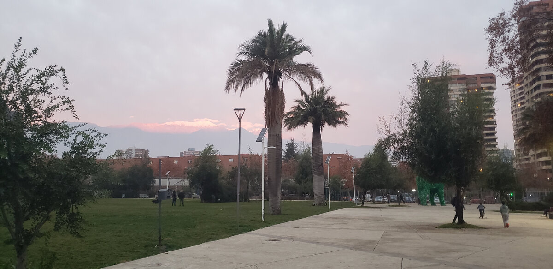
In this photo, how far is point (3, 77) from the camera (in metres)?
7.19

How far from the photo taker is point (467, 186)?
20078 millimetres

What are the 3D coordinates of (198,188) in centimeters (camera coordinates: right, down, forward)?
(-1174, 808, 5969)

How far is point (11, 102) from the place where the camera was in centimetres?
718

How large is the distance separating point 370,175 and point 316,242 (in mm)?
39301

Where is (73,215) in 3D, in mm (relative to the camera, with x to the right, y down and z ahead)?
(-3902, 1547, 7574)

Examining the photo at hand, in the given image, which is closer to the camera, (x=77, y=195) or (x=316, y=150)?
(x=77, y=195)

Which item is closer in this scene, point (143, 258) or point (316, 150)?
point (143, 258)

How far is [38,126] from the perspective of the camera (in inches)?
287

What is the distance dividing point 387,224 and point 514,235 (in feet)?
20.7

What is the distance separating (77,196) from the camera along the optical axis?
7.36 meters

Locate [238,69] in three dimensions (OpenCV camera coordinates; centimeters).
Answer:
(-250, -420, 2569)

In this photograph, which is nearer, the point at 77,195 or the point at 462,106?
the point at 77,195

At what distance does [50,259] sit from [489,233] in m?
16.4

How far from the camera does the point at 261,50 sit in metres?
26.0

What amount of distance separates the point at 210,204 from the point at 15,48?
39.0m

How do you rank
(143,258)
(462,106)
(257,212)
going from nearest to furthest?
(143,258) < (462,106) < (257,212)

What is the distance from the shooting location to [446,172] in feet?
63.4

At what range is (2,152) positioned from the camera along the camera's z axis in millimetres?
6305

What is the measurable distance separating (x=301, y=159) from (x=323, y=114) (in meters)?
21.9

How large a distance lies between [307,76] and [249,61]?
12.8ft

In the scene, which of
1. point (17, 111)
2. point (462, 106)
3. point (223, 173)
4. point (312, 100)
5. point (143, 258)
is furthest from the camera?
point (223, 173)

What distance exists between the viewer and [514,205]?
4372 cm
